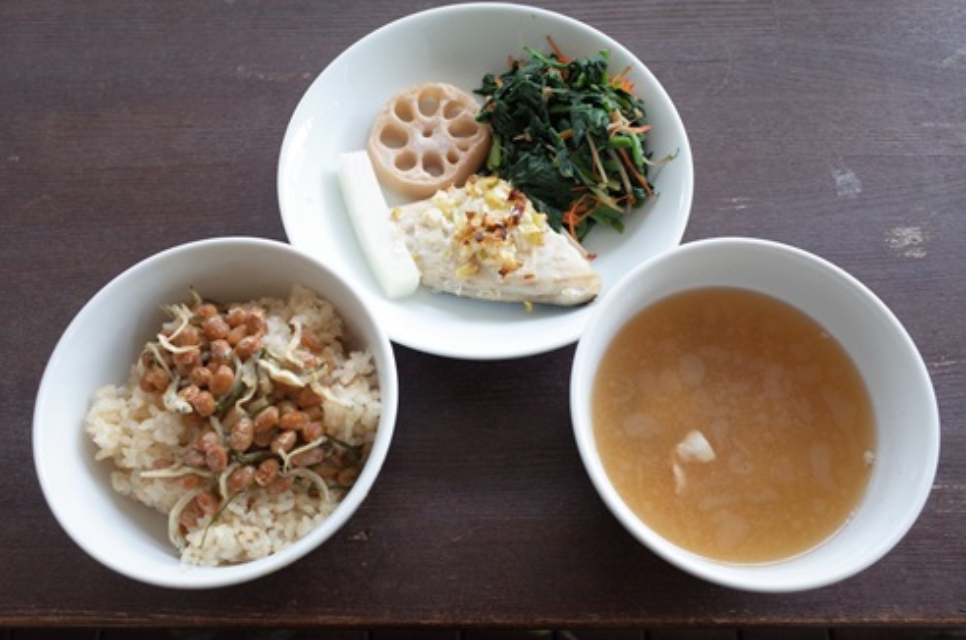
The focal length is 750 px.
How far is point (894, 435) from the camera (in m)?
0.296
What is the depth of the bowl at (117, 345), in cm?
33.1
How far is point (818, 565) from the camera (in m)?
0.296
